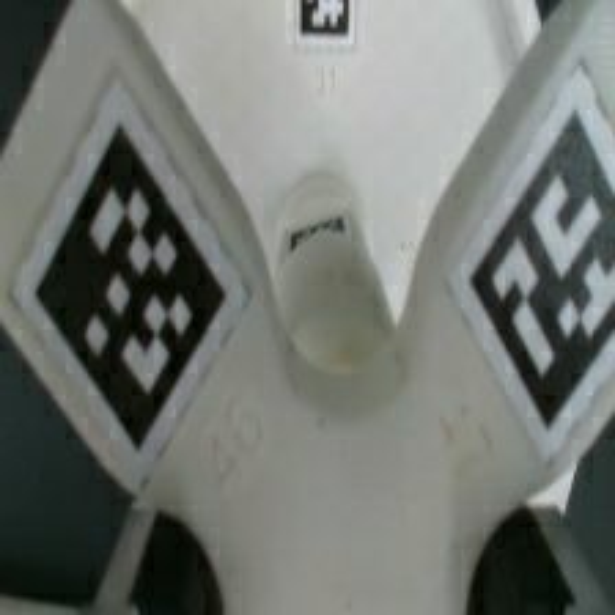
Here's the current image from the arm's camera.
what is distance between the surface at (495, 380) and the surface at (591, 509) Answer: about 21.5cm
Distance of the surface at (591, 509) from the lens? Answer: about 23.5cm
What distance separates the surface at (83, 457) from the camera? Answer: about 21.8cm
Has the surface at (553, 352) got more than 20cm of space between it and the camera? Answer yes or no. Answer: no
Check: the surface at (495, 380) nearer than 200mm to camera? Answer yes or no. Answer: yes
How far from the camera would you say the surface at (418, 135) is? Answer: about 18.9cm
